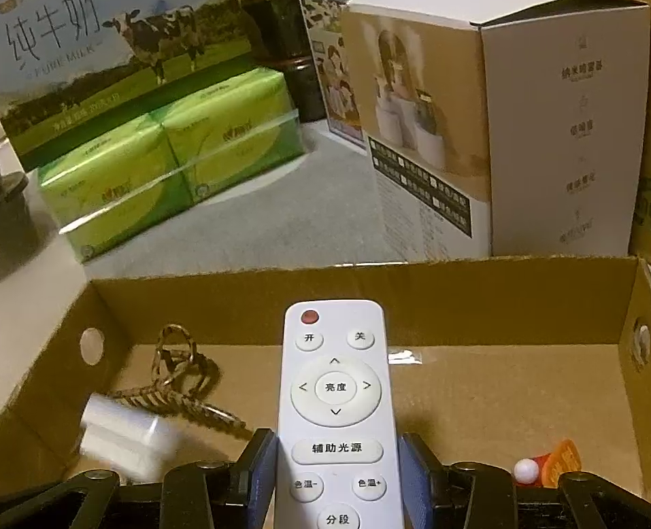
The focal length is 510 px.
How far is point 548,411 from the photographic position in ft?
0.78

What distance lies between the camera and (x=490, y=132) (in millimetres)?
214

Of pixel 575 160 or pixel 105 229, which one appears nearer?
pixel 575 160

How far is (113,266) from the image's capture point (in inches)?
17.65

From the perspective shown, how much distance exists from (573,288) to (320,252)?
0.20 m

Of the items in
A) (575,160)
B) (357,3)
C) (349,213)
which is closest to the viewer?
(575,160)

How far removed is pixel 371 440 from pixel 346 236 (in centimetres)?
27.4

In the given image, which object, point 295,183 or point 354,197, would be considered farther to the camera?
point 295,183

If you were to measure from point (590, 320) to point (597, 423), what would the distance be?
58 mm

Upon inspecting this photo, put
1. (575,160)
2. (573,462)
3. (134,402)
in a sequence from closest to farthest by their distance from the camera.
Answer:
(573,462) < (575,160) < (134,402)

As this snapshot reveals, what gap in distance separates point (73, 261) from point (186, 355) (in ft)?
0.84

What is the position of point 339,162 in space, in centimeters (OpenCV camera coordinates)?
(1.3, -10.2, 50.3)

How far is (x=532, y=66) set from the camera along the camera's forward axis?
204 millimetres

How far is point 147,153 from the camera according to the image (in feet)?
1.48

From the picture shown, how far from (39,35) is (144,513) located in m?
0.48

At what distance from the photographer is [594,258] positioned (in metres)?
0.23

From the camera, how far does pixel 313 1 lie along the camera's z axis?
45.1 centimetres

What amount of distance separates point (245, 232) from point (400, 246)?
0.15 meters

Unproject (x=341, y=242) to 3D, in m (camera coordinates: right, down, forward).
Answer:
(0.013, -0.017, 0.395)

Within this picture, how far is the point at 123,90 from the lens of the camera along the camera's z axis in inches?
18.38

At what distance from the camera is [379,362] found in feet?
0.52

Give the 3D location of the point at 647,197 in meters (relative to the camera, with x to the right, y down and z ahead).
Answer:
(0.211, -0.050, 0.287)

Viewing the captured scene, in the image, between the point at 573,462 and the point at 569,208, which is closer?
the point at 573,462
